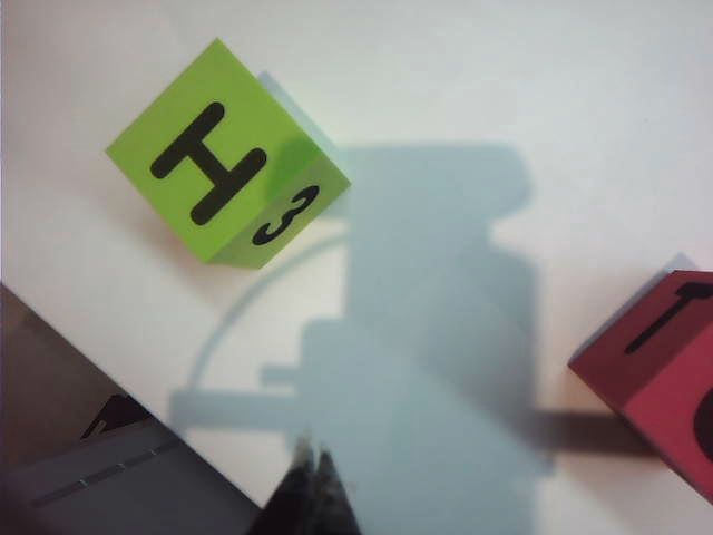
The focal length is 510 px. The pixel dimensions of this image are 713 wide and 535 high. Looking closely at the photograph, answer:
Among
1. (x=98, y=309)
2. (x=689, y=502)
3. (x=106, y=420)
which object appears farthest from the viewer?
(x=106, y=420)

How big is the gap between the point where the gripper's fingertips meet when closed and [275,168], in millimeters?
88

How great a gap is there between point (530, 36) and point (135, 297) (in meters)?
0.188

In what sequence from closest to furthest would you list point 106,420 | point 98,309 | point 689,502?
point 689,502 < point 98,309 < point 106,420

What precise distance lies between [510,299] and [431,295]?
0.096 ft

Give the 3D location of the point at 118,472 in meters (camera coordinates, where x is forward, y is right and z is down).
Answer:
(0.535, -0.257, 0.216)

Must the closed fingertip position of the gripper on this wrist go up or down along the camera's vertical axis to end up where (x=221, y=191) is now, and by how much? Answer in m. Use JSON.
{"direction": "up", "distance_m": 0.060}

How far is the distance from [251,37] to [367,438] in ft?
0.550

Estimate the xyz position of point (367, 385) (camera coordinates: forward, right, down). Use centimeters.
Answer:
(19.7, 0.2, 4.6)

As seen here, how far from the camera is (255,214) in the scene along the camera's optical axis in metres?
0.152

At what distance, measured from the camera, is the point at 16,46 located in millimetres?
224

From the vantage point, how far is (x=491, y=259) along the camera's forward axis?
192 millimetres

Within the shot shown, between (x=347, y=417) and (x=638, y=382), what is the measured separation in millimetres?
104

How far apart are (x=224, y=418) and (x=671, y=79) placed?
21.3 cm

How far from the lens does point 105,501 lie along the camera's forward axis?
1.559 ft

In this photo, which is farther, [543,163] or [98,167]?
[98,167]

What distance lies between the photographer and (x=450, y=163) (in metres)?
0.195

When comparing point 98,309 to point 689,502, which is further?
point 98,309

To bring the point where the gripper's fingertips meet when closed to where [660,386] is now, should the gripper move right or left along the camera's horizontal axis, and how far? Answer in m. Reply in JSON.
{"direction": "right", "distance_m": 0.087}

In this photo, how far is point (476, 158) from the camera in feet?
0.636

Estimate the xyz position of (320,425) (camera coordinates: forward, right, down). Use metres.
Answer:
(0.199, -0.017, 0.062)

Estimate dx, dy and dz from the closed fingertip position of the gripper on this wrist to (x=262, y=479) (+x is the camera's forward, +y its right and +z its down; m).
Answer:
(0.106, -0.031, 0.047)

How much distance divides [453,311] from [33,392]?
3.819 feet

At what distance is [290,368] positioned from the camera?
20.1 centimetres

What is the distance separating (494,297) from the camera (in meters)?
0.191

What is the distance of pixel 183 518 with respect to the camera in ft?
1.667
